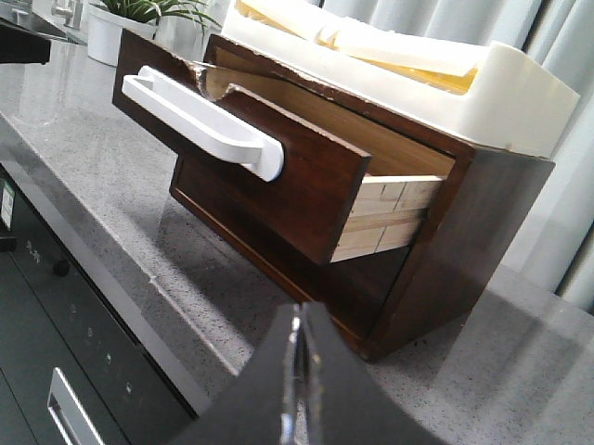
Q1. the depth at point (x=405, y=166) in cm?
A1. Somewhere near 44.4 centimetres.

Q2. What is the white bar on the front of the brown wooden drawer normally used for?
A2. Pulling the drawer open

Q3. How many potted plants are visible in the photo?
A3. There is one potted plant.

Q4. What's the camera depth reading for the potted green plant near (x=140, y=22) in cm?
A4. Looks like 119.8 centimetres.

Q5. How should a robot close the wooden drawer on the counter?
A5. Push its front panel gently and squarely inward until it sits flush with the cabinet.

